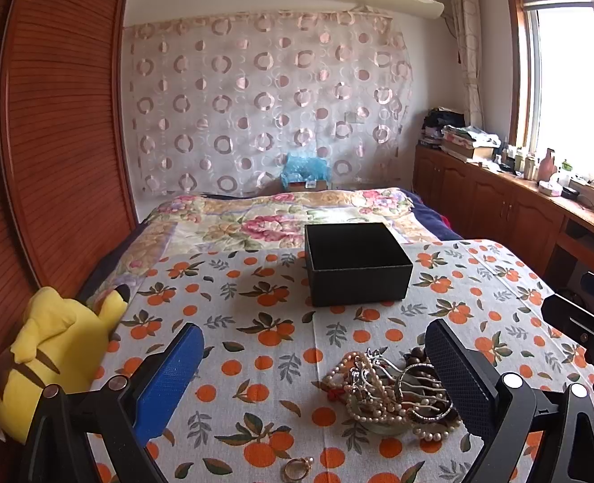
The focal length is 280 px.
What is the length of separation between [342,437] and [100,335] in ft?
1.97

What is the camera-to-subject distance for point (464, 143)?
5.083ft

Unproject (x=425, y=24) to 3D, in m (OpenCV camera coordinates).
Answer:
(1.060, -1.886, 1.639)

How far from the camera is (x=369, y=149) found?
2.12 metres

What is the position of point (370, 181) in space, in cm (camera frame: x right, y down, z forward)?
(60.6, -50.5, 220.7)

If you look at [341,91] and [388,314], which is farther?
[341,91]

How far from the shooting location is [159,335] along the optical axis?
298 millimetres

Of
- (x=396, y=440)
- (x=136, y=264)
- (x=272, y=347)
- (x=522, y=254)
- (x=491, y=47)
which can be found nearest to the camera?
(x=396, y=440)

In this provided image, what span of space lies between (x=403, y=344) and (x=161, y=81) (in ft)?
7.49

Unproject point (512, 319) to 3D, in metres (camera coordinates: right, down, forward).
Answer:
(0.299, 0.110, 0.288)

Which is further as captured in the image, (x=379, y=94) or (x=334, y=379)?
(x=379, y=94)

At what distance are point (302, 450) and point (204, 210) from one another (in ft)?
4.38

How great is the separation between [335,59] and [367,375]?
2189 mm

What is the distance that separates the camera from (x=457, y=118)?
181.0cm

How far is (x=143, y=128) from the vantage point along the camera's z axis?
183.2cm

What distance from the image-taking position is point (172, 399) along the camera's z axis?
7.9 cm

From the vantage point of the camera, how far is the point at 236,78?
1.78 metres

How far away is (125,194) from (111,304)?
767 mm

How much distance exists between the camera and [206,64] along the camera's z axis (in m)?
1.69

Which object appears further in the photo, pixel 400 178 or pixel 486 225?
pixel 400 178

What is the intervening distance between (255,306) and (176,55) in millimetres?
2151

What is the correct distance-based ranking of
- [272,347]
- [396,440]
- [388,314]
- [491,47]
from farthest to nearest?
1. [491,47]
2. [388,314]
3. [272,347]
4. [396,440]

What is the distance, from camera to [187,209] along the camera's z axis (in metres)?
1.34
